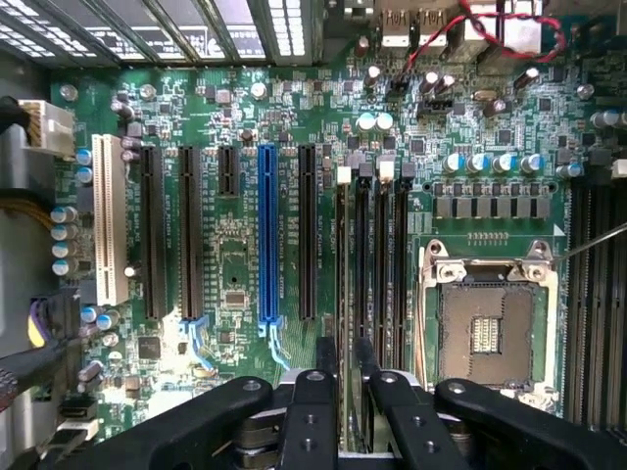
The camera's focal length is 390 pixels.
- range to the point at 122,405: 21 centimeters
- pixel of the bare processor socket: 487,329
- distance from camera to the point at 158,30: 20 centimeters
